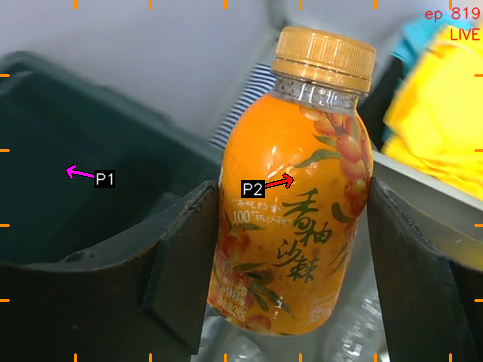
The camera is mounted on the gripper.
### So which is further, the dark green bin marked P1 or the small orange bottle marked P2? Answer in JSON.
{"answer": "dark green bin"}

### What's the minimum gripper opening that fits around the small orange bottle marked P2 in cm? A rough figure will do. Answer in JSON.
{"answer_cm": 6}

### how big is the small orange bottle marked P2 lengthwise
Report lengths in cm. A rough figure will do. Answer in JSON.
{"answer_cm": 11}

